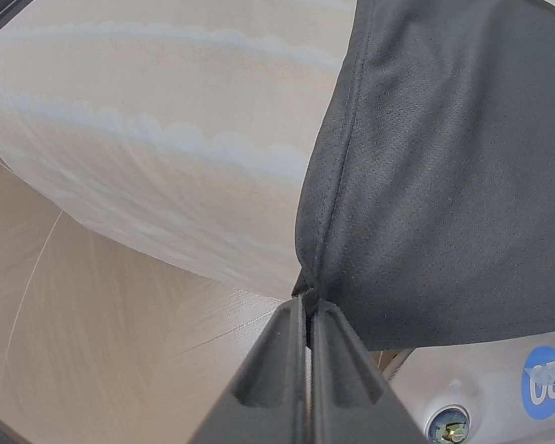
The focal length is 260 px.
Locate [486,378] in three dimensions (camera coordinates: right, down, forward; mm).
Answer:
(216, 183, 215)

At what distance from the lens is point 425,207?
0.12 meters

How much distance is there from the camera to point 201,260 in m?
0.29

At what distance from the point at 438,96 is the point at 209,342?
0.53 meters

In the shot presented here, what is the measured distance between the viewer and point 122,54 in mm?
146

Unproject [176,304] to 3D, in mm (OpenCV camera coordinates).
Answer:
(-202, 167, 513)

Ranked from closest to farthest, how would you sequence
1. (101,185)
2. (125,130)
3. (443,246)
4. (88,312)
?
1. (443,246)
2. (125,130)
3. (101,185)
4. (88,312)

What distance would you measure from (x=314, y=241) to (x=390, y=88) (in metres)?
0.10

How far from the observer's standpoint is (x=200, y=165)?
0.14m

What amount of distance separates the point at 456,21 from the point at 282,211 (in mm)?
218

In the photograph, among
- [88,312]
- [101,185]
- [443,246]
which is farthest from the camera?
[88,312]

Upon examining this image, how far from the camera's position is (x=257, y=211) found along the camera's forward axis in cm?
14.6

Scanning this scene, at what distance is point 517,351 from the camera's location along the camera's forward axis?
22.2 cm

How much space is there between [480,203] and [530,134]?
0.07 metres

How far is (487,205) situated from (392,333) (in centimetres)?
8.8

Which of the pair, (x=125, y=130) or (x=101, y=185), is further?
(x=101, y=185)

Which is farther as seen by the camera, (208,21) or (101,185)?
(101,185)

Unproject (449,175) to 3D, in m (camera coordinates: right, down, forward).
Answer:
(0.090, -0.022, 0.118)

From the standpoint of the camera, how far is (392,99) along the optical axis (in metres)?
0.13

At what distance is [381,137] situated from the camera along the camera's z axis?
121mm

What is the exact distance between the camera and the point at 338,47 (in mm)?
142

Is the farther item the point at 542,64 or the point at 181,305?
the point at 181,305

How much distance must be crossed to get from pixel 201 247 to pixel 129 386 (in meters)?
0.45
